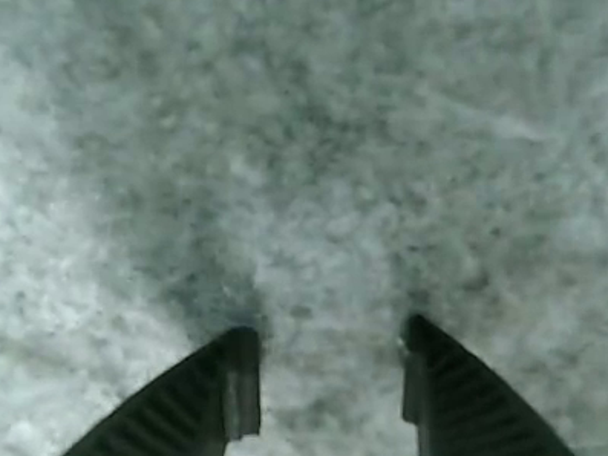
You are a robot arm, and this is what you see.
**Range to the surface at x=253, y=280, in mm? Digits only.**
108

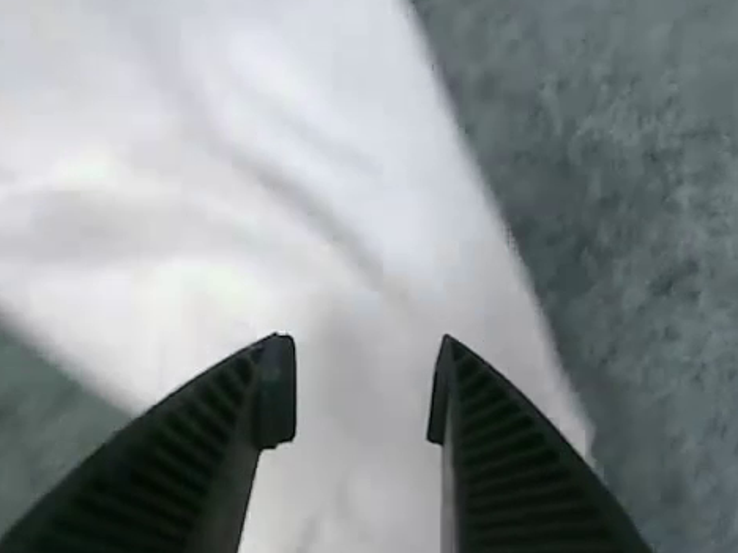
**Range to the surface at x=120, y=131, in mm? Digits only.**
171

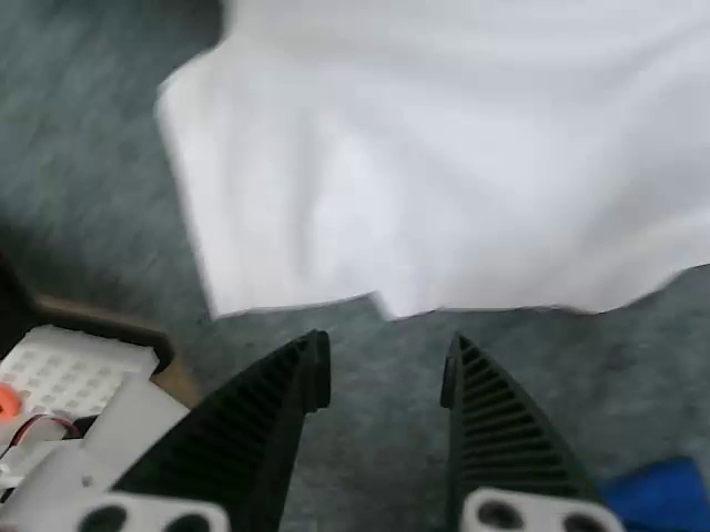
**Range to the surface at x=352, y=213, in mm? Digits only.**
211

